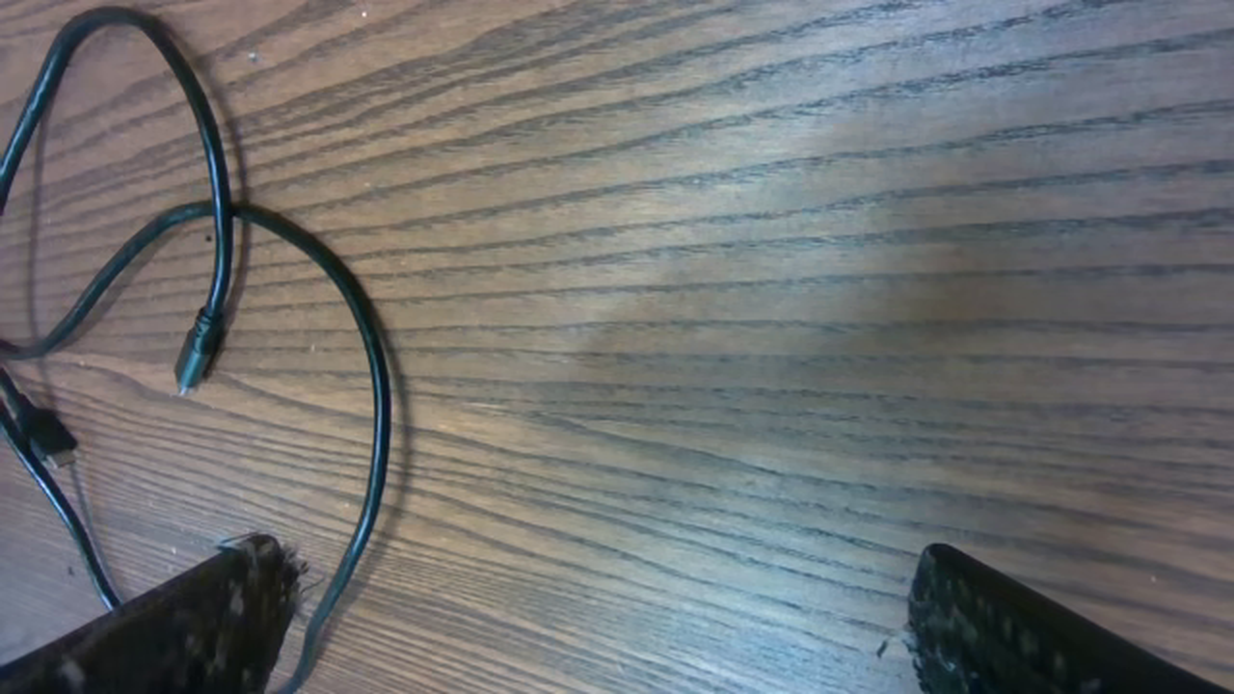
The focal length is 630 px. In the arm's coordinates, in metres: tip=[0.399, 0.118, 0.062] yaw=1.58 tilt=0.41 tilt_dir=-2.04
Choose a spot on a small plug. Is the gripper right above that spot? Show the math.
Small plug: pixel (203, 340)
Where the gripper would land: (713, 419)
Gap right in the picture ≈ -0.182 m
Gap up in the picture ≈ 0.005 m
Picture right, in the arm's axes = (cos(yaw), sin(yaw)) = (cos(1.58), sin(1.58)) = (-0.009, 1.000)
Picture up, in the arm's axes = (-sin(yaw), cos(yaw)) = (-1.000, -0.009)
Move = gap right * picture right + gap up * picture up = -0.182 * (-0.009, 1.000) + 0.005 * (-1.000, -0.009) = (-0.003, -0.182) m
New position = tip + move = (0.399, 0.118) + (-0.003, -0.182) = (0.396, -0.064) m
Distance to move = sqrt((-0.003)^2 + (-0.182)^2) = 0.182 m
Lined up (within 0.02 m)? 0.182 >= 0.02, so no
